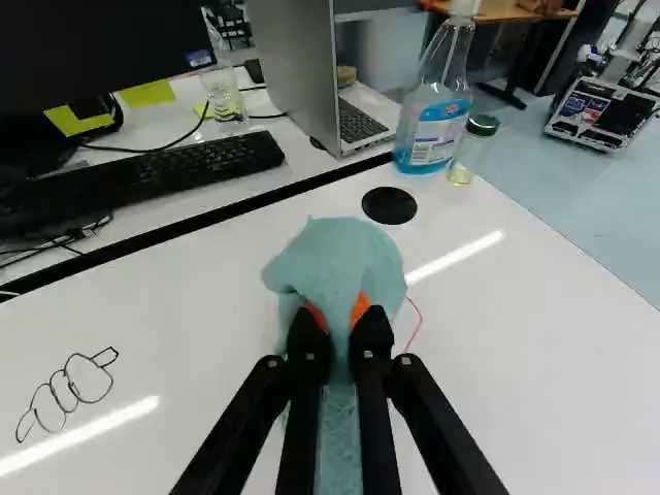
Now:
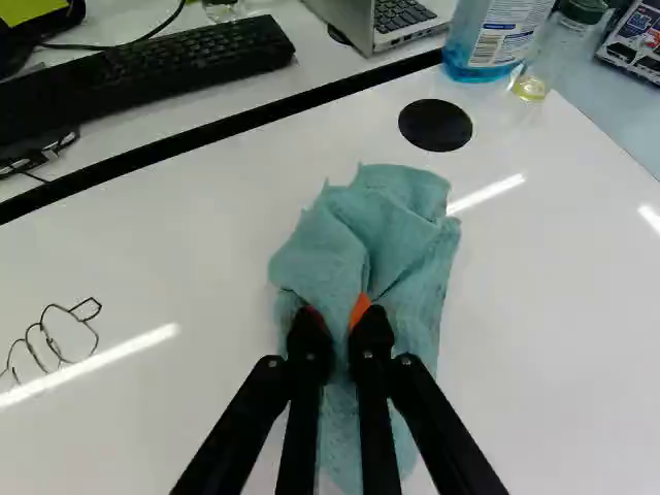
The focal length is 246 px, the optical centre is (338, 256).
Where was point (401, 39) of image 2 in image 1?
[362, 146]
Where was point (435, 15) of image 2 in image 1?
[387, 129]
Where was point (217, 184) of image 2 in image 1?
[220, 253]
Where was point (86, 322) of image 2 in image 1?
[103, 367]
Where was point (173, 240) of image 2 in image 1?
[182, 299]
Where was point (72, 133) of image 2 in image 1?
[108, 216]
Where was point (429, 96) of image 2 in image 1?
[384, 184]
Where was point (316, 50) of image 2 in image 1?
[301, 154]
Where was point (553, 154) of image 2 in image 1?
[479, 223]
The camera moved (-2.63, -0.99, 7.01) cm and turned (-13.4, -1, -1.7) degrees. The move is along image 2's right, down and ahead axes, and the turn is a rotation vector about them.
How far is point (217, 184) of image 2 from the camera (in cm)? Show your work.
Match in image 1: (220, 253)
Lens distortion: small
Corrected for the turn = (220, 253) rotated by (13.4, 1, 1.7) degrees = (223, 191)
Disparity in y = 191 - 184 = 7 px, too small to triangulate
Depth by eye ≈ 27.3 cm
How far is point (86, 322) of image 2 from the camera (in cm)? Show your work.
Match in image 1: (103, 367)
Lens distortion: too large to triangulate
Depth by eye ≈ 21.4 cm
